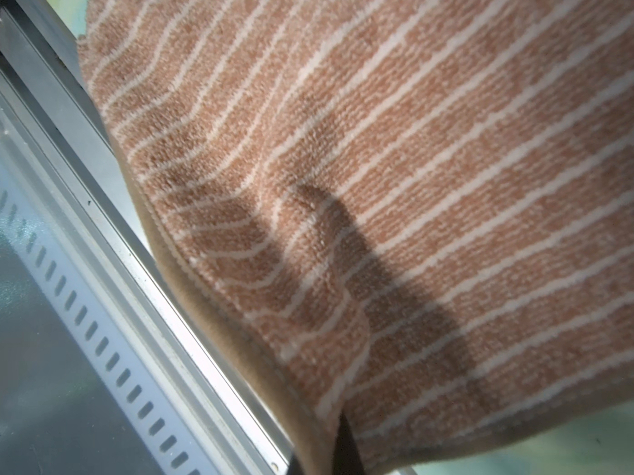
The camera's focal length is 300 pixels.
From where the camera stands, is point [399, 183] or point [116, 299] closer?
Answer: point [399, 183]
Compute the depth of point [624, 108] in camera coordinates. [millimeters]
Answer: 74 millimetres
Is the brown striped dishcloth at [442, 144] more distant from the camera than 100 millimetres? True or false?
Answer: false
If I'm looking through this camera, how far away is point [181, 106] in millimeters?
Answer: 119 millimetres
